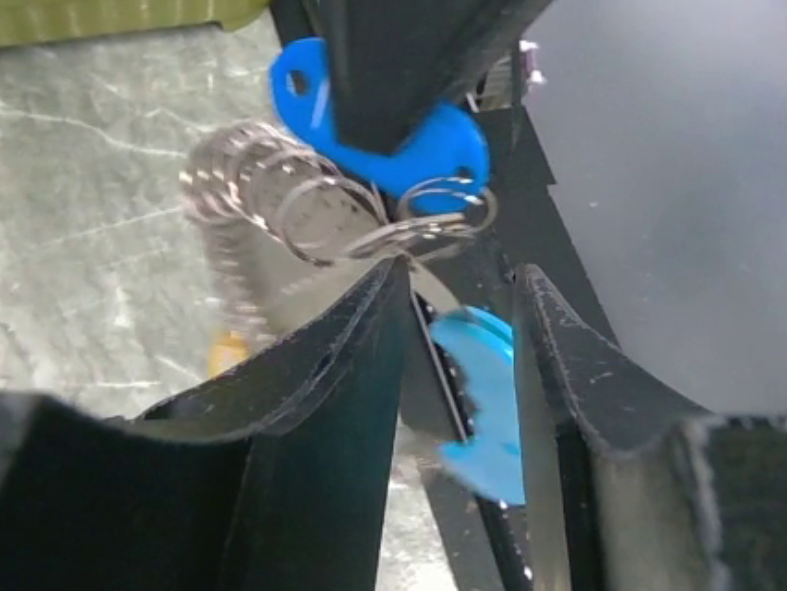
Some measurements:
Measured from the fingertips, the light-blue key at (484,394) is 0.04 meters away.
